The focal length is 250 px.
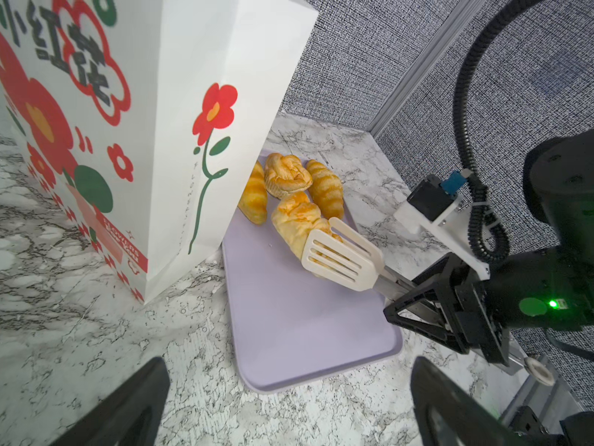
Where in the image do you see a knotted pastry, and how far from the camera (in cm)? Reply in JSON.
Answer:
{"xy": [287, 178], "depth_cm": 42.6}

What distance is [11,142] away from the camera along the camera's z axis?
0.929 feet

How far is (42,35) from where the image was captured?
126 millimetres

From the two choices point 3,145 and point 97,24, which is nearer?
point 97,24

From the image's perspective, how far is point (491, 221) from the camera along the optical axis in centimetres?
21.9

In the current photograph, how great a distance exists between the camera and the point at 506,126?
62.2 cm

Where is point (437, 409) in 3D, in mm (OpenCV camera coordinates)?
(42, 53, 76)

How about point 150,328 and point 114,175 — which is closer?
point 114,175

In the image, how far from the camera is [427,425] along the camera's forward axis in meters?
0.082

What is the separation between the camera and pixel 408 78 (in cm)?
78.2

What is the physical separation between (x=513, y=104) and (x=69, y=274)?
2.876ft

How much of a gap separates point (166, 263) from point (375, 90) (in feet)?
2.541

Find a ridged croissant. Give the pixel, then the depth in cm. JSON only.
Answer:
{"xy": [255, 192], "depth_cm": 38.0}

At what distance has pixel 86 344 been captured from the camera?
218mm

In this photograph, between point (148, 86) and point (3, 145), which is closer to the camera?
point (148, 86)

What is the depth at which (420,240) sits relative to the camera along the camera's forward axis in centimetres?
60.7

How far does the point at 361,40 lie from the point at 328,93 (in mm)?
135

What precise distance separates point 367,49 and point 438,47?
0.719 feet

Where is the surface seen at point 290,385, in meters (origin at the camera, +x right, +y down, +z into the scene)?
(-0.008, 0.173, 0.279)
